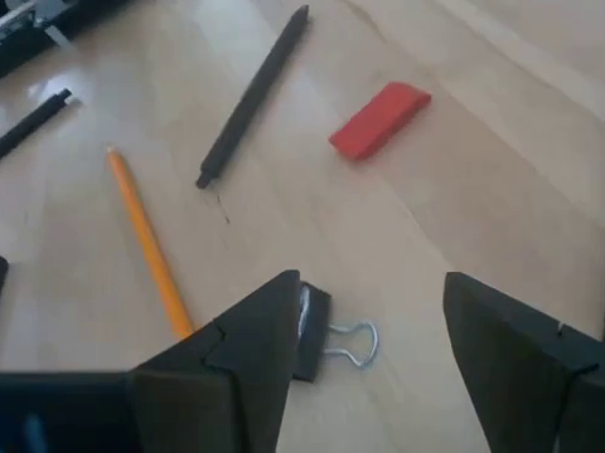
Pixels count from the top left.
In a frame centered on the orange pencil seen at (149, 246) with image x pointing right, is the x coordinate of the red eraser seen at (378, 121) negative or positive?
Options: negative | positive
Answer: positive
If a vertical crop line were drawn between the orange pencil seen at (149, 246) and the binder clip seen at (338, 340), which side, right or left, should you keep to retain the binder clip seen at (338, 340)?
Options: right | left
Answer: right
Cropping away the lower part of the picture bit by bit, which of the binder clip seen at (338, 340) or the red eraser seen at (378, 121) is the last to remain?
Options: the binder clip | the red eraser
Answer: the red eraser
